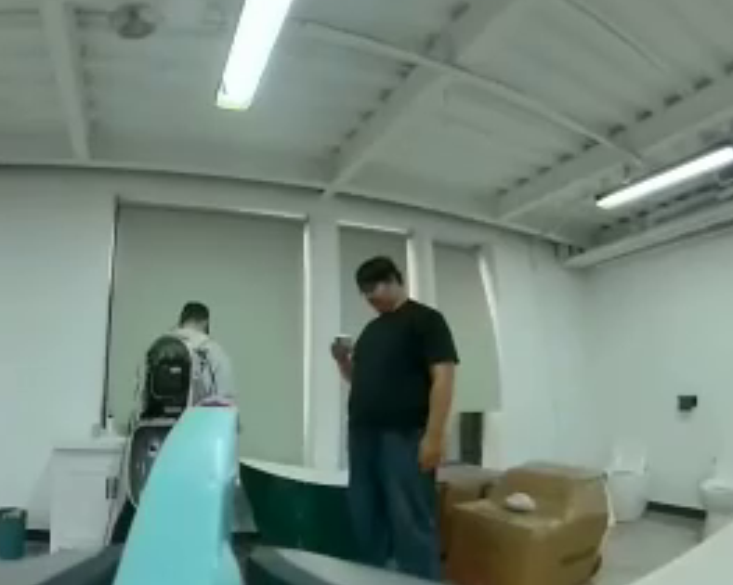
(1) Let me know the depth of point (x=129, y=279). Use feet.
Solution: 8.7 ft
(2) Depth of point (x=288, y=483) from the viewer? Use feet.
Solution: 7.3 ft
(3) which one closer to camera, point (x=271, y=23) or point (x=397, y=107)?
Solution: point (x=271, y=23)
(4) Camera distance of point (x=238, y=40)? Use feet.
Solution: 5.3 ft
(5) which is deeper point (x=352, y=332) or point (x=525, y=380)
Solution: point (x=525, y=380)
